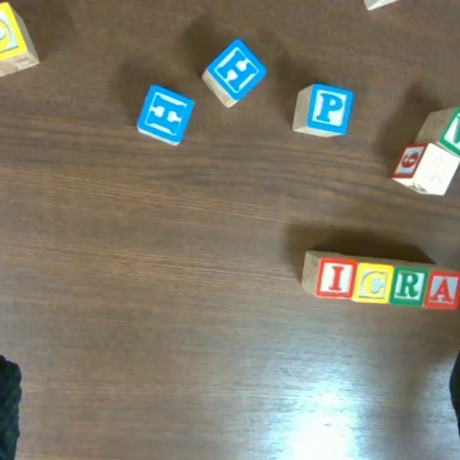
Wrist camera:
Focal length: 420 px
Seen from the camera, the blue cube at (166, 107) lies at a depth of 11 inches.
